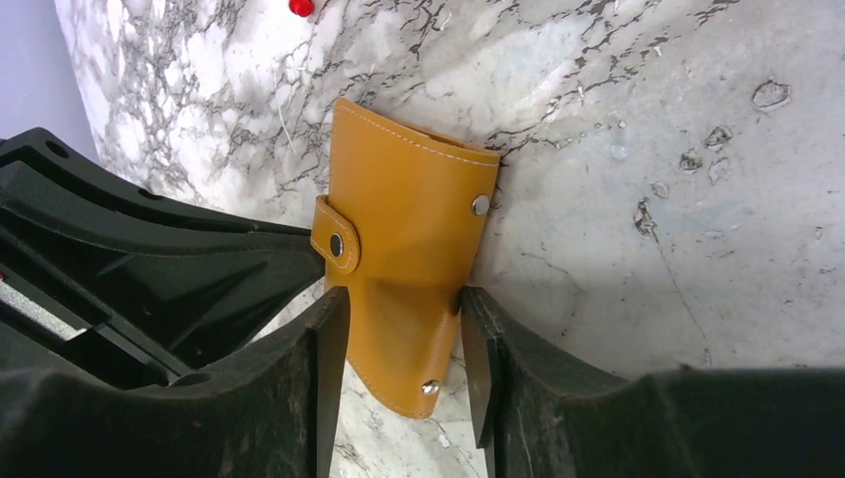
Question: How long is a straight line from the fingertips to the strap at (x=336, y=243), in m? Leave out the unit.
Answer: 0.036

